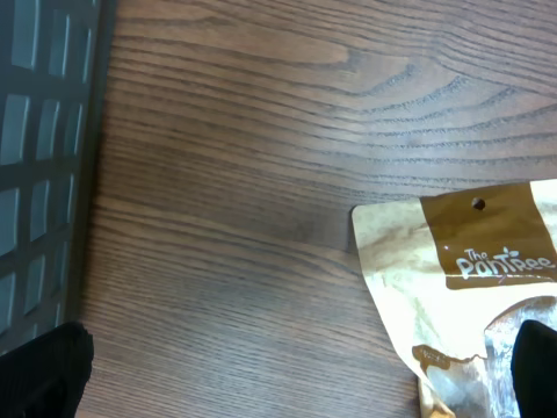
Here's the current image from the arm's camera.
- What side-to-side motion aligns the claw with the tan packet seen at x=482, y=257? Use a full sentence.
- Lining my fingers up with the tan packet seen at x=482, y=257 takes a sideways move of 10.7 centimetres right.
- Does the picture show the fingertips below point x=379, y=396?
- No.
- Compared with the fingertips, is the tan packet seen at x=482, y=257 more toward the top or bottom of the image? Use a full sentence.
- The tan packet seen at x=482, y=257 is nearer the top of the image than the fingertips.
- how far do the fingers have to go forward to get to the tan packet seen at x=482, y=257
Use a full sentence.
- Counting only the direction the gripper points, the tan packet seen at x=482, y=257 is ahead of the jaw tips by 11.0 centimetres.
